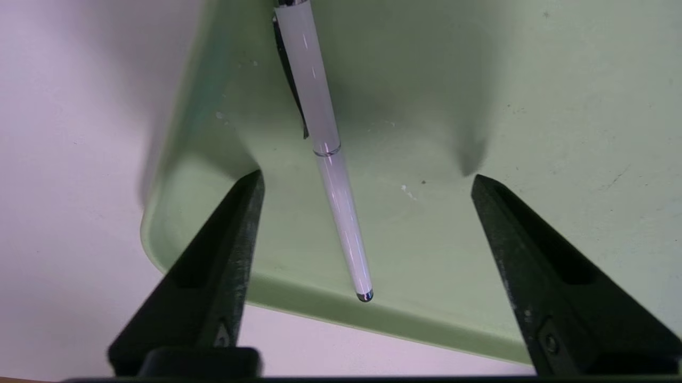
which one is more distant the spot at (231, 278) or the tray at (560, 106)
the tray at (560, 106)

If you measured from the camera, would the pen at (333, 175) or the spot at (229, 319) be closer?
the spot at (229, 319)

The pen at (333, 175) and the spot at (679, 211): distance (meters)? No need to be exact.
about 0.16 metres

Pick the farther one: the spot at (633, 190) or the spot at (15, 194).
the spot at (633, 190)

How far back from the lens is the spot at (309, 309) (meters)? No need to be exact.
about 0.17 metres

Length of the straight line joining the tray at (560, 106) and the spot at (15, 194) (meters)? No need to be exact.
about 0.19 metres

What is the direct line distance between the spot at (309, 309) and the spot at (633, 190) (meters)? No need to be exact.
about 0.15 metres

